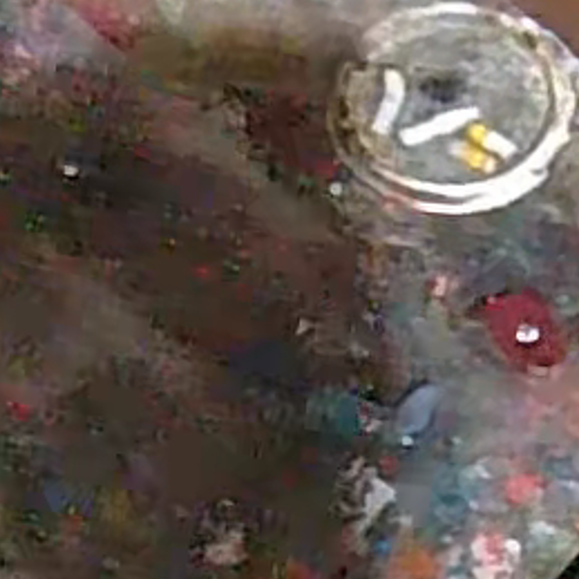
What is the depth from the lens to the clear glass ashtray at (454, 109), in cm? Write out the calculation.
Opposite edges: (335, 109), (576, 109)
Actual size parallel to the image plane ≈ 10.6 cm
Size in the image = 576 - 335 = 241 px
Focal length ≈ 1290 px
Distance from the camera = focal length * actual size / size in the image = 1290 * 10.6 / 241 = 56.7 cm
